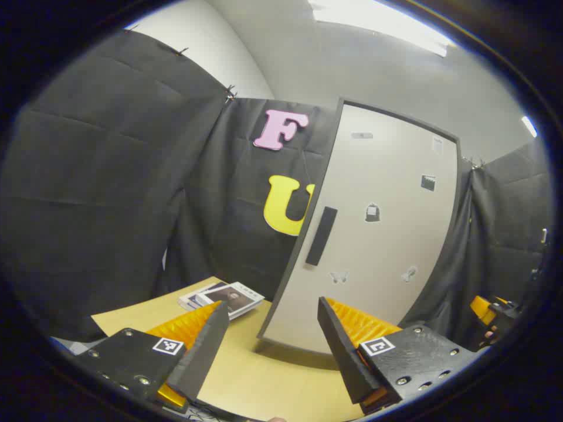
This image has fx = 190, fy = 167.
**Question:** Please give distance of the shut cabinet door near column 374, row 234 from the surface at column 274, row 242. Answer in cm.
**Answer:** About 70.5 cm, straight-line.

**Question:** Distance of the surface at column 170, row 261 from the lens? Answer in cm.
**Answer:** Maybe 101.6 cm.

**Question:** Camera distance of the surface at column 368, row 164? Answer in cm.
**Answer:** About 42.8 cm.

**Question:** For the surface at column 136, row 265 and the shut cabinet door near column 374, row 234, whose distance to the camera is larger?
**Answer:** Probably the surface at column 136, row 265.

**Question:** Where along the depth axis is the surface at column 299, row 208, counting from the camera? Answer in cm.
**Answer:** It's roughly 107.2 cm from the lens.

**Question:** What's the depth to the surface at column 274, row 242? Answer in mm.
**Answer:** Estimated at 1050 mm.

